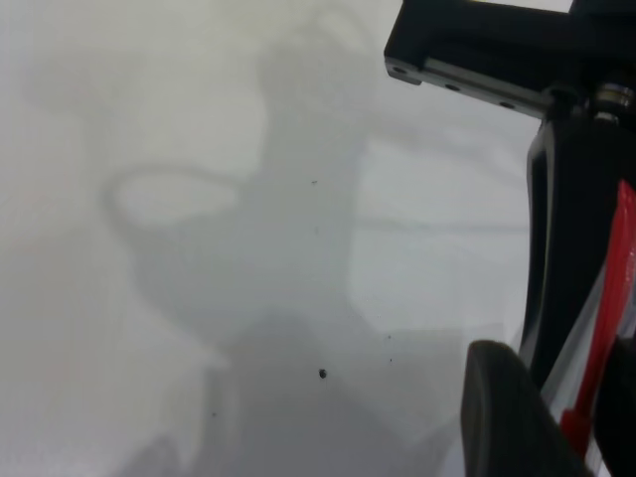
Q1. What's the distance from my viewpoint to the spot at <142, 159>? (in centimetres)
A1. 31.5

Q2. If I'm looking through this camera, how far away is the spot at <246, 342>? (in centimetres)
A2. 30.5

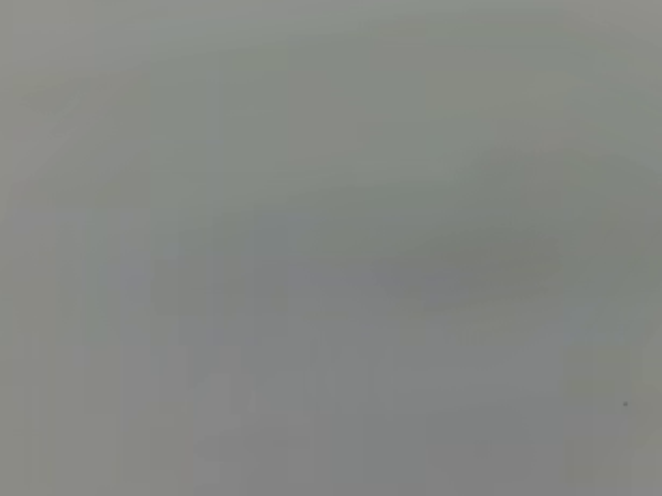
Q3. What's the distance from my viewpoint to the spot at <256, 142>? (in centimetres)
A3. 53.1

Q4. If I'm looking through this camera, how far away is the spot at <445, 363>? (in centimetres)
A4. 48.9

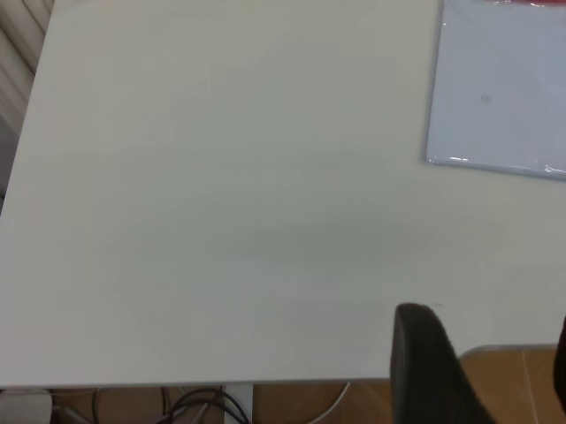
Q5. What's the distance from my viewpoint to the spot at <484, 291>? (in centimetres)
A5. 48.0

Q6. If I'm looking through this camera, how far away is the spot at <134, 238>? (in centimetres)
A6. 51.7

